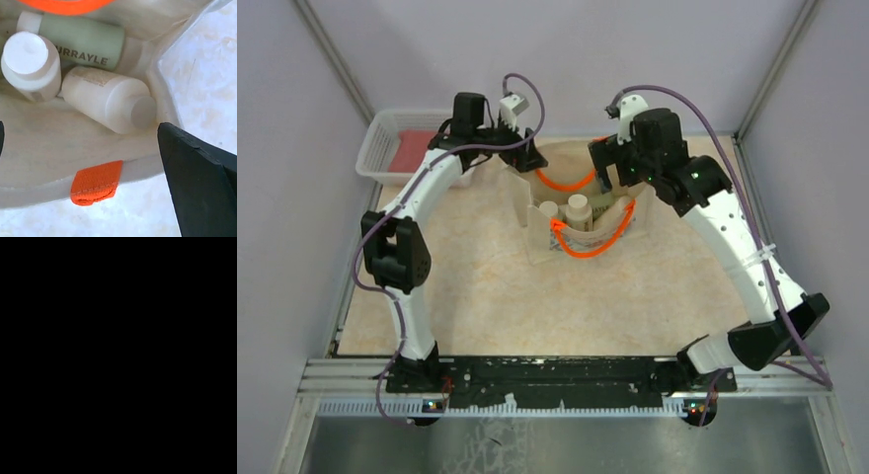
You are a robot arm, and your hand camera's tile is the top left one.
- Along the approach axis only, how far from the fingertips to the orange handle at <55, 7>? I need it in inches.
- Approx. 6.8 in.
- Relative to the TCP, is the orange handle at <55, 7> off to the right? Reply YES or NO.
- NO.
